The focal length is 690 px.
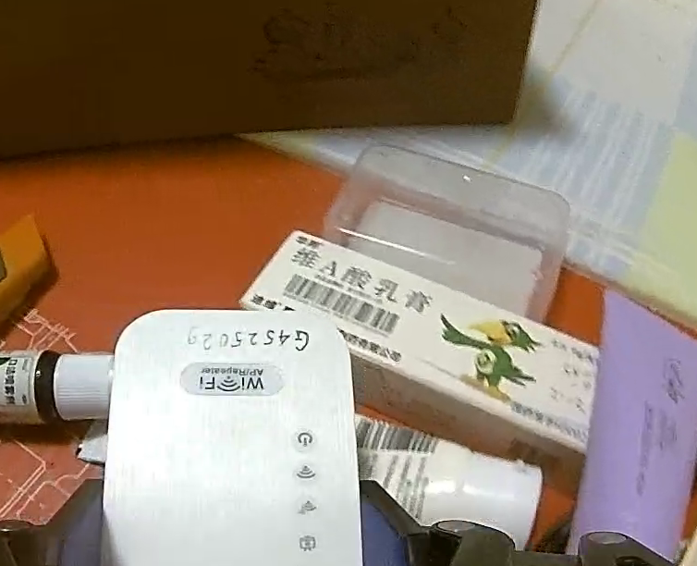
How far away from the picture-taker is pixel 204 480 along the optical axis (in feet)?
0.415

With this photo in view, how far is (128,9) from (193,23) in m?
0.027

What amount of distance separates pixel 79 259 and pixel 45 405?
0.083 metres

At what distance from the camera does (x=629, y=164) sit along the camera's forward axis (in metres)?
0.318

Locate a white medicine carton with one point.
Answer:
(416, 338)

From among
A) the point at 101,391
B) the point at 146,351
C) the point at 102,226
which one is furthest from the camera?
the point at 102,226

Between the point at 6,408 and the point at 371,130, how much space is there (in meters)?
0.204

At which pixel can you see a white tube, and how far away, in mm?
(471,486), 177 mm

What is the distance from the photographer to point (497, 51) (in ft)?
0.963

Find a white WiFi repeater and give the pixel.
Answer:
[236, 486]

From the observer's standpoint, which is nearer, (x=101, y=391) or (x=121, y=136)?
(x=101, y=391)

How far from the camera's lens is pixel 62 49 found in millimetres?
258

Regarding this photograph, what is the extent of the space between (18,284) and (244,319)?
0.428ft

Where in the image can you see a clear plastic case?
[453, 218]

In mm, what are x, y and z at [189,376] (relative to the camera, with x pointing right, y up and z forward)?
(-32, -19, 138)

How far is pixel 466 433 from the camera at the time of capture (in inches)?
8.12

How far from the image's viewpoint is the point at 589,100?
0.352 metres

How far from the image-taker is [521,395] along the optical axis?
200 mm

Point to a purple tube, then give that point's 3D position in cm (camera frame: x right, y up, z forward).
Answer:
[647, 412], at (8.4, -3.4, 17.7)

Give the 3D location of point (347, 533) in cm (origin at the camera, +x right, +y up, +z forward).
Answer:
(0.1, -4.7, 12.5)

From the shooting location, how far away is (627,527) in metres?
0.150

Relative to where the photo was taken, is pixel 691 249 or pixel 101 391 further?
pixel 691 249
